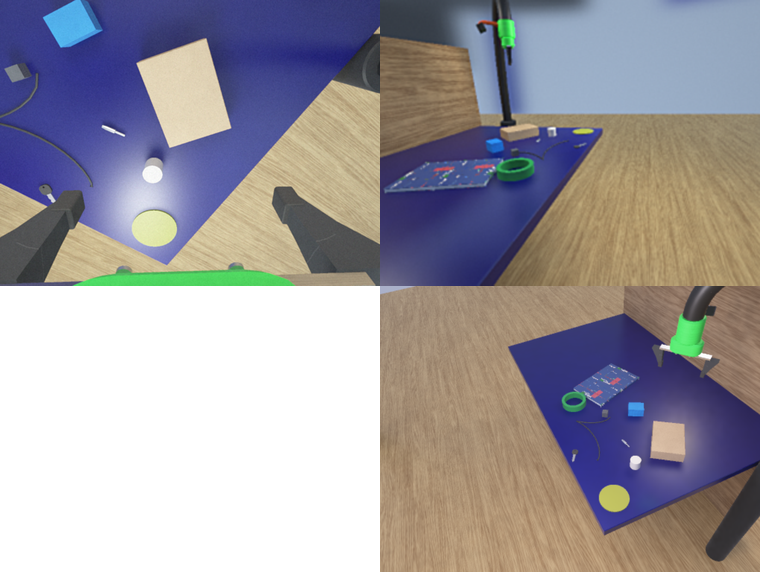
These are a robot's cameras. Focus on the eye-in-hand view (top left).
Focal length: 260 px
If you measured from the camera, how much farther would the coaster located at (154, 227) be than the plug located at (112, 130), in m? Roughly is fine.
0.09

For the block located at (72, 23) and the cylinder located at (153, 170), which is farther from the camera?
cylinder

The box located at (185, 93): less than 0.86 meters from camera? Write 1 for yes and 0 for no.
1

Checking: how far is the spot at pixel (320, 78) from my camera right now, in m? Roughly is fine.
0.42

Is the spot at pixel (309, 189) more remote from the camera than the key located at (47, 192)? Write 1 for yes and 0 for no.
1

